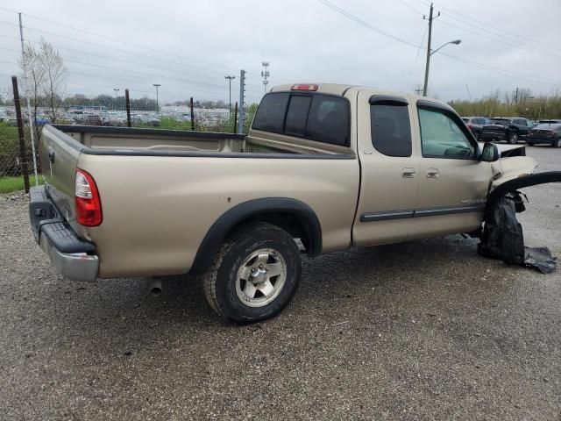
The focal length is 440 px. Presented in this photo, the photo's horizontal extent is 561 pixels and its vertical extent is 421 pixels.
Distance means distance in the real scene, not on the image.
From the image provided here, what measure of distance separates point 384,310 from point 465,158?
1.97 meters

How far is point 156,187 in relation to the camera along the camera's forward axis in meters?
2.71

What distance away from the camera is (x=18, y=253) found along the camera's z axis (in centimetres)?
470

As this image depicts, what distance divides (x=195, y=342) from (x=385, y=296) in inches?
73.3

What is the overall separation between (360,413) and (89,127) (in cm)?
359

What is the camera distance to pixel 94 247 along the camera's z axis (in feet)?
8.81

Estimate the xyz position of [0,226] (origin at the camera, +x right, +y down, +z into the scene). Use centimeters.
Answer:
(-357, 21, 561)

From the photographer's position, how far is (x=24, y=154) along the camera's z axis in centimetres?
705

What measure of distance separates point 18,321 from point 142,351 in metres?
1.07

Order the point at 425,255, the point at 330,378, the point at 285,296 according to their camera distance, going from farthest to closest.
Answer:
the point at 425,255
the point at 285,296
the point at 330,378

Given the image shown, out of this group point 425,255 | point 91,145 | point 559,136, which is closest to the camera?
point 91,145

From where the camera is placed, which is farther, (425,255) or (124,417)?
(425,255)

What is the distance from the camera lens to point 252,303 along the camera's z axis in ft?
11.2

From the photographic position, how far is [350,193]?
3643mm

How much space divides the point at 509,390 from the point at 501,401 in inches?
5.8

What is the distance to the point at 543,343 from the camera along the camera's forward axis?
3.40 metres

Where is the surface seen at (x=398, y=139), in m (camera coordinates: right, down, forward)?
(1.08, -0.65, 4.05)

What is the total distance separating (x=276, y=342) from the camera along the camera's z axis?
10.6 feet

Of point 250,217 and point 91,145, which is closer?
point 250,217

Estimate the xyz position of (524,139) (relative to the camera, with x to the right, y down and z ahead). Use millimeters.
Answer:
(14988, -4332, 27031)

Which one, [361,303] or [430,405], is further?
[361,303]

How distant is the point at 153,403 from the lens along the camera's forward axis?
2525 mm

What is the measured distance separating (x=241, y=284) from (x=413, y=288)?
6.19 ft
